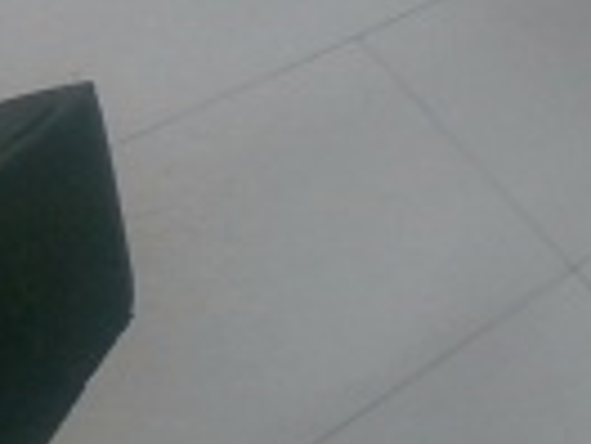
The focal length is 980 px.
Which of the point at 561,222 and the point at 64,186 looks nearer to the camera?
the point at 64,186

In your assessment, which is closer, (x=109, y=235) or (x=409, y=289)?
(x=109, y=235)

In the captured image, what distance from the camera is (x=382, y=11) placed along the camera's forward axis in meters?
0.284

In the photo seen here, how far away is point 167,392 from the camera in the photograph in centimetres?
22.1

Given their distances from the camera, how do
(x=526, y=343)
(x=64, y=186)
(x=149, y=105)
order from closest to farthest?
(x=64, y=186)
(x=526, y=343)
(x=149, y=105)

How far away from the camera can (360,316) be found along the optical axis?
0.754 ft

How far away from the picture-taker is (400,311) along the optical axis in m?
0.230

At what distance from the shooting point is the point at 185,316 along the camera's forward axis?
23.2 centimetres

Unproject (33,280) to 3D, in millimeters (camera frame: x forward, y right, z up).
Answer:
(82, -19, -4)

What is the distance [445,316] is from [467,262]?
0.62 inches

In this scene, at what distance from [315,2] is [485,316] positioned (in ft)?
0.363

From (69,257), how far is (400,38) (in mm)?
206

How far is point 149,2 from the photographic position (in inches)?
11.29

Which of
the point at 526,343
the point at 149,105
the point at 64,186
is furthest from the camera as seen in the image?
the point at 149,105

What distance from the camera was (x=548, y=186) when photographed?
248mm

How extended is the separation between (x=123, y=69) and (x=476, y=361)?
0.400ft

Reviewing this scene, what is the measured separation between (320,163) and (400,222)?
2.7 centimetres

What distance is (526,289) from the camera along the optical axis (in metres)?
0.232

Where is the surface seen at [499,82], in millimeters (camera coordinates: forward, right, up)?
(269, 57, 39)

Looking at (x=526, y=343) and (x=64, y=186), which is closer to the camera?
(x=64, y=186)

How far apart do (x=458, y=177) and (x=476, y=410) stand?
6.4 centimetres

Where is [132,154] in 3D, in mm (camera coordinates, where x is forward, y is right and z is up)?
(257, -38, 17)

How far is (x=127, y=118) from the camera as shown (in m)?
0.264
